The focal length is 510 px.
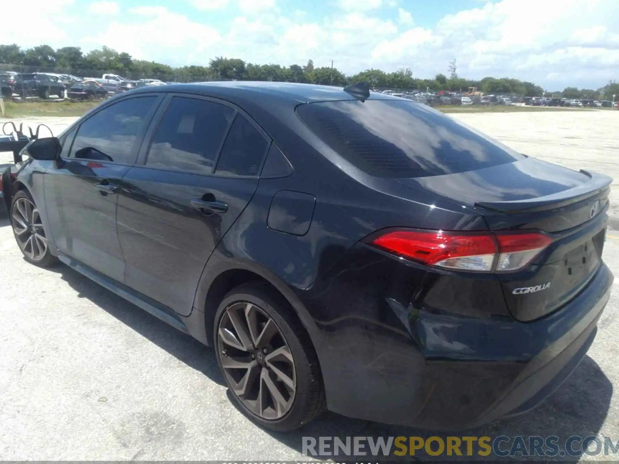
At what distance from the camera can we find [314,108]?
271cm

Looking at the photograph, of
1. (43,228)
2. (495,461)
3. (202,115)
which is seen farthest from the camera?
(43,228)

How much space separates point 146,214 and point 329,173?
1422 mm

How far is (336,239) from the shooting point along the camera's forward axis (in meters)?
2.16

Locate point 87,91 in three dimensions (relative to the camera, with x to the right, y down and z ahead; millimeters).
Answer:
(-14395, -9127, 32742)

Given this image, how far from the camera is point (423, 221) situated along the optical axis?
6.55 ft

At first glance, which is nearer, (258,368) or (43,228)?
(258,368)

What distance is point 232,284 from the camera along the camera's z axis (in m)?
2.80

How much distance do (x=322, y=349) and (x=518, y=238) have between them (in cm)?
97

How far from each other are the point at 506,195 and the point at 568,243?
1.11 ft

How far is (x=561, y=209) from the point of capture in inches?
84.5

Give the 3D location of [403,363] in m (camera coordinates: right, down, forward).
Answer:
(0.38, 0.53, 2.03)

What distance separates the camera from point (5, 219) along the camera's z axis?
6.63 metres

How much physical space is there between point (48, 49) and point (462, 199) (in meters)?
91.4

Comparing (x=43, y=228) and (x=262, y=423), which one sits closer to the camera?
(x=262, y=423)

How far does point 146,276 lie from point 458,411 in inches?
83.9

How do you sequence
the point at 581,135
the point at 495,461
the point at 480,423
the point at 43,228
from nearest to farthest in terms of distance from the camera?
the point at 480,423
the point at 495,461
the point at 43,228
the point at 581,135

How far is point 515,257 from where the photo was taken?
1984 mm

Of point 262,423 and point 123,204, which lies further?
point 123,204

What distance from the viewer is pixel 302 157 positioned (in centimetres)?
244

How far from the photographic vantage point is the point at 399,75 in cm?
7655

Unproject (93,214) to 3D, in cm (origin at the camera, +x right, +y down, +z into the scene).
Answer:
(-159, -13, 371)

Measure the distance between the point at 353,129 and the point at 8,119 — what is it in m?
26.3
